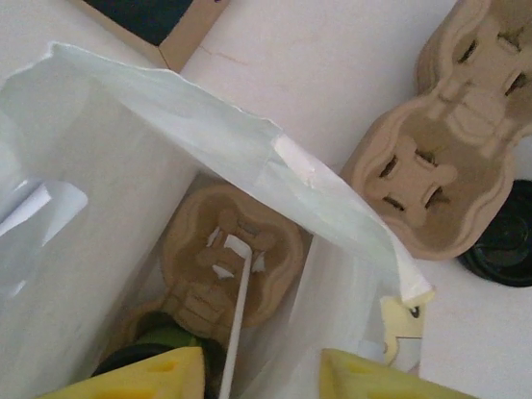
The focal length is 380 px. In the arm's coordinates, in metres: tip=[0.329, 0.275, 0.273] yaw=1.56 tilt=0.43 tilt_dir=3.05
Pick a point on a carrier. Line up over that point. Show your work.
Carrier: at (230, 250)
Where the gripper would land: (249, 258)
Offset right in the image ≈ -0.017 m
Offset up in the image ≈ 0.007 m
Image right, in the arm's axes = (cos(yaw), sin(yaw)) = (cos(1.56), sin(1.56)) = (0.011, 1.000)
Image up, in the arm's axes = (-sin(yaw), cos(yaw)) = (-1.000, 0.011)
Move = offset right × image right + offset up × image up = -0.017 × (0.011, 1.000) + 0.007 × (-1.000, 0.011) = (-0.007, -0.017) m
Target = tip + move = (0.329, 0.275) + (-0.007, -0.017) = (0.322, 0.258) m
Distance to move = √((-0.007)² + (-0.017)²) = 0.018 m
Lined up before the move (within 0.02 m)? 0.018 < 0.02, so yes
